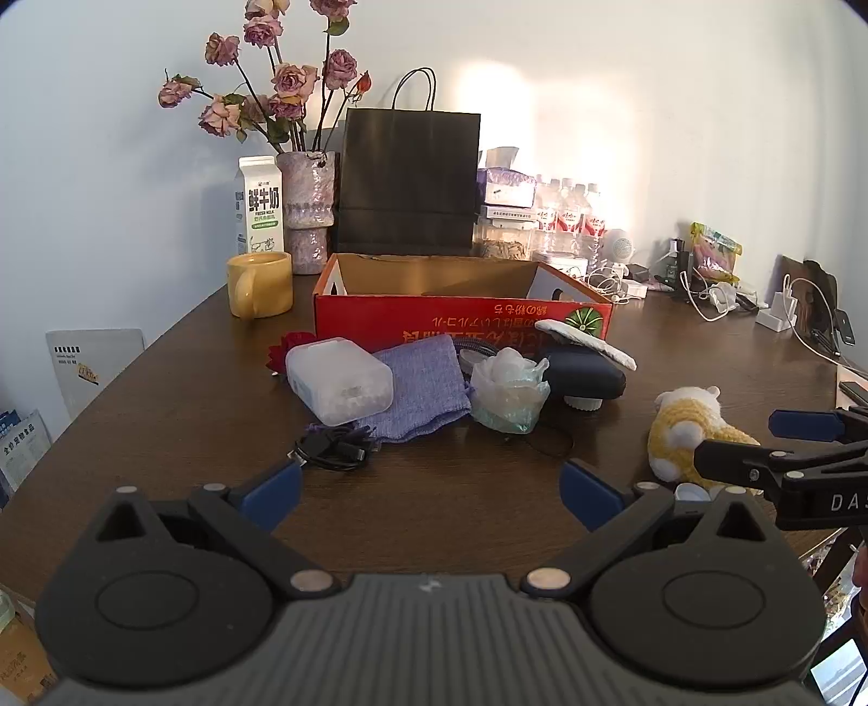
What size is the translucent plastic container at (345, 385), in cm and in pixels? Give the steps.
Real size: about 7.9 cm
Opposite edges: (294, 391), (388, 368)
Apparent size = sqrt((388 - 294)^2 + (391 - 368)^2) = 97 px
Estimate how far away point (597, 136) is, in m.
0.780
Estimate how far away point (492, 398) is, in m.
0.289
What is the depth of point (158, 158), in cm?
70.1
